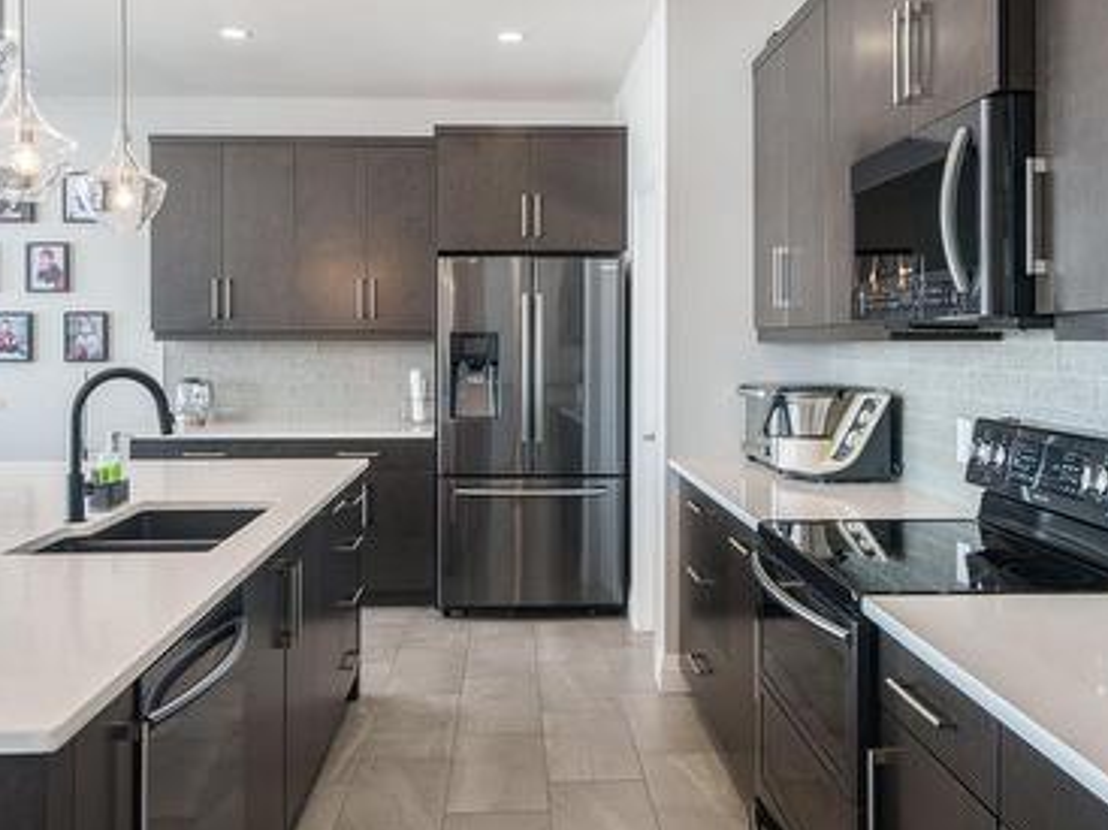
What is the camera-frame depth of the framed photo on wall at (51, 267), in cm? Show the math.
Edge pixels: (47, 241), (47, 294)
Physical size across the view ~ 28.6 cm
Apparent size = 294 - 241 = 53 px
Focal length ~ 1080 px
Distance from the camera = focal length * physical size / apparent size = 1080 * 28.6 / 53 = 582.8 cm
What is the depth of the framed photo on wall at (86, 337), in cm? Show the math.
Edge pixels: (86, 310), (86, 363)
Physical size across the view ~ 28.7 cm
Apparent size = 363 - 310 = 53 px
Distance from the camera = focal length * physical size / apparent size = 1080 * 28.7 / 53 = 584.8 cm
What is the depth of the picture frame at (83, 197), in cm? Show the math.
Edge pixels: (81, 172), (81, 224)
Physical size across the view ~ 27.9 cm
Apparent size = 224 - 172 = 52 px
Distance from the camera = focal length * physical size / apparent size = 1080 * 27.9 / 52 = 579.5 cm
